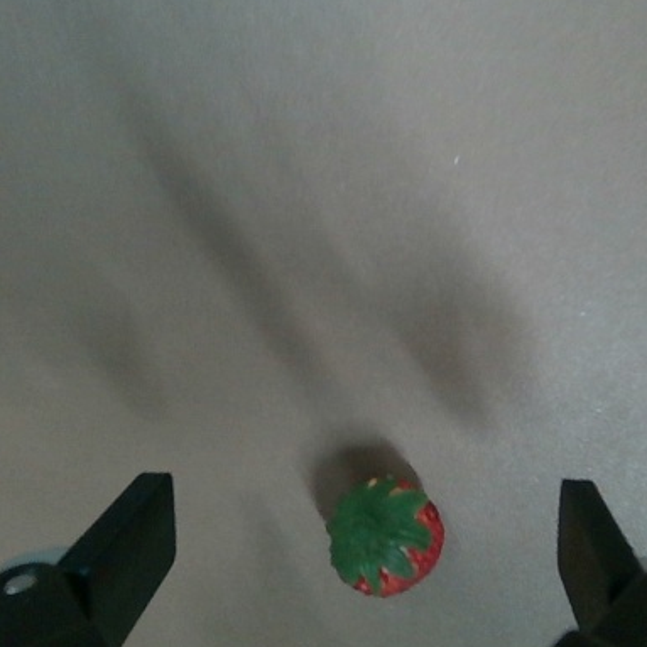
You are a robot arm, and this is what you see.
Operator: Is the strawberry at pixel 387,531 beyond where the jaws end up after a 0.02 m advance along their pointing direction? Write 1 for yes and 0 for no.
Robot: 0
